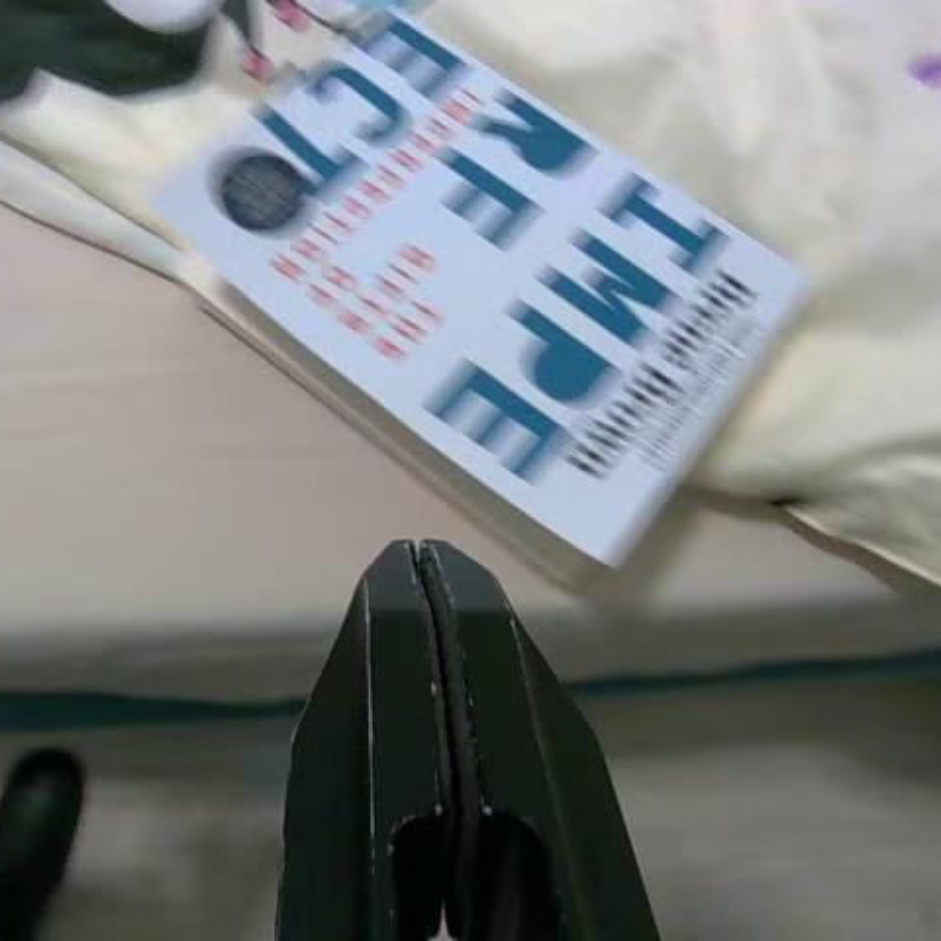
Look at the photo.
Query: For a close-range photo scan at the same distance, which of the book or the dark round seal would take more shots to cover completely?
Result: the book
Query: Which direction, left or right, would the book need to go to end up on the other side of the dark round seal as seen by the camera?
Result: left
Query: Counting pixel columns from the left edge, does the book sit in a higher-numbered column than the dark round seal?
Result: yes
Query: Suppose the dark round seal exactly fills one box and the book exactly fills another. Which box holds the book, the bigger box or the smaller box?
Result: the bigger box
